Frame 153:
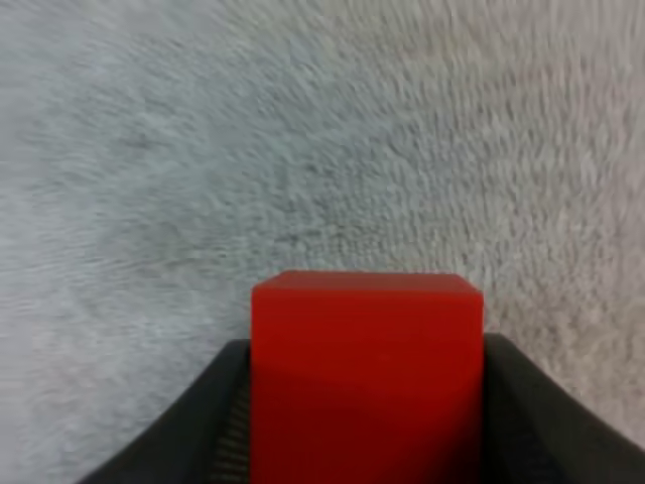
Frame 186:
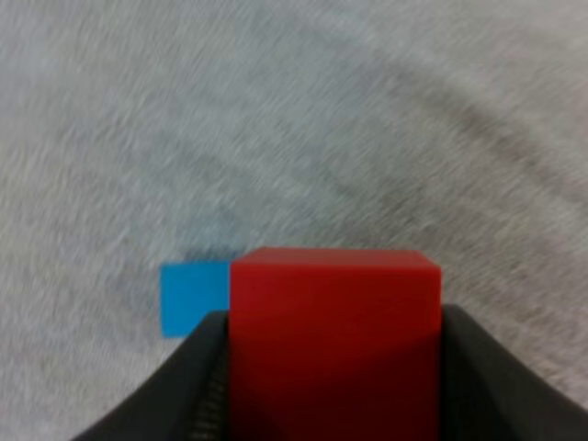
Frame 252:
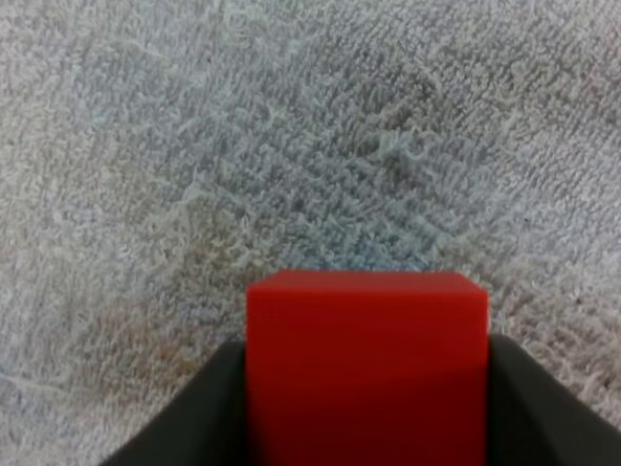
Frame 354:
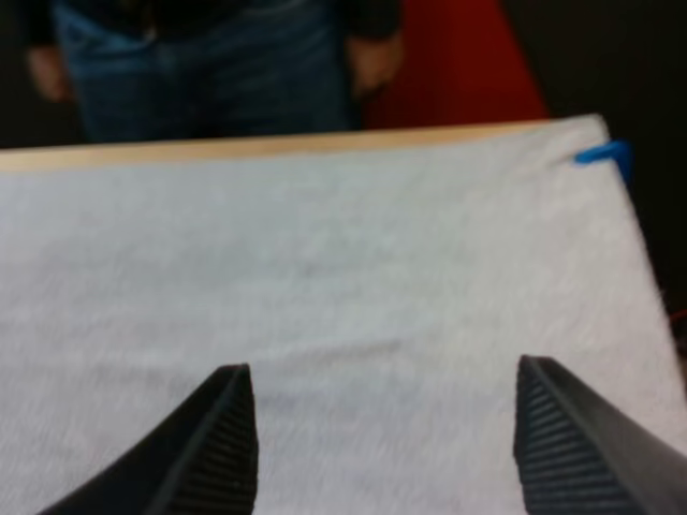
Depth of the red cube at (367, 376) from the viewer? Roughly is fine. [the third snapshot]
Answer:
11 cm
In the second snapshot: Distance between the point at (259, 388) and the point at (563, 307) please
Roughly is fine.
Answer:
25 cm
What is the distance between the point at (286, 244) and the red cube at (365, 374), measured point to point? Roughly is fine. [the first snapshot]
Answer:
7 cm
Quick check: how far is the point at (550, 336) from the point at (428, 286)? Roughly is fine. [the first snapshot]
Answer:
7 cm
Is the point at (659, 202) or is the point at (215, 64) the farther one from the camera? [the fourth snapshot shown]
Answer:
the point at (659, 202)
